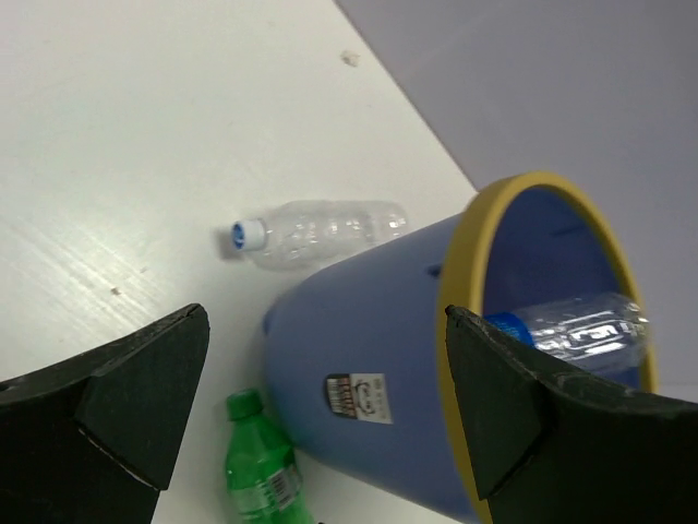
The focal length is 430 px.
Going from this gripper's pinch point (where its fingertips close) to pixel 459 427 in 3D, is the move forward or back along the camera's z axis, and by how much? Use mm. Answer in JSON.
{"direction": "forward", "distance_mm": 50}

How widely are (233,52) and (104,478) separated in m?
0.487

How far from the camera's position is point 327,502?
447mm

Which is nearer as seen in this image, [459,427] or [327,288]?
[459,427]

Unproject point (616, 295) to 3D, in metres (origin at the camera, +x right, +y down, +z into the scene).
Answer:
(0.223, 0.023, 0.343)

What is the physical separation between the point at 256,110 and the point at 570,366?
46.0 centimetres

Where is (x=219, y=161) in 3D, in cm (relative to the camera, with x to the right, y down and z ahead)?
(-12.5, -10.9, 44.1)

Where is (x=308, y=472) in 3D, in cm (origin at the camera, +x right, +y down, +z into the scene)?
(-3.4, 21.2, 44.0)

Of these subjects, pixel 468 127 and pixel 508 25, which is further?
pixel 468 127

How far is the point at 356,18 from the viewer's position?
60.0 cm

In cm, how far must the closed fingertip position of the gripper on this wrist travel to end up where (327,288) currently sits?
19.6

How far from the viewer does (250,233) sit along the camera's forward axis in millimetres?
397

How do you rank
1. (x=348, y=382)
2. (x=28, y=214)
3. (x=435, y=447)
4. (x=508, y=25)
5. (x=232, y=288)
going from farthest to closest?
(x=508, y=25) > (x=232, y=288) > (x=28, y=214) > (x=348, y=382) > (x=435, y=447)

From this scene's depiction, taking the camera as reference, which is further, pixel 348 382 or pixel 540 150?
pixel 540 150

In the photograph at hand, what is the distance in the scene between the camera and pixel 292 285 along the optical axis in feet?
1.539

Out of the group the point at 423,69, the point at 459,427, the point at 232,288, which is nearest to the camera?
the point at 459,427

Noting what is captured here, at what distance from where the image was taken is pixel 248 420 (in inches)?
14.72

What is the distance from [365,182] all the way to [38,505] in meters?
0.526

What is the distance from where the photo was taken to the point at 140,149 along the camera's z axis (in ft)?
1.292

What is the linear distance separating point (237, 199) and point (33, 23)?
0.726ft

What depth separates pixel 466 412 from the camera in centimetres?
12.6

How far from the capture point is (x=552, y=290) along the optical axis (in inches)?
15.04

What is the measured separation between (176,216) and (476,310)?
0.303 m

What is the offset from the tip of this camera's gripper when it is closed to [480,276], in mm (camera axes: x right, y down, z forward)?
(75, -12, 63)

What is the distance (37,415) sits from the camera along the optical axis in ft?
0.218

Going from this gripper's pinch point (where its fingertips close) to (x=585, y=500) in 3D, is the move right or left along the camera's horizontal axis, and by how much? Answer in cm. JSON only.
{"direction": "right", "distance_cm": 4.5}

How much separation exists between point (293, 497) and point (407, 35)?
57.6 centimetres
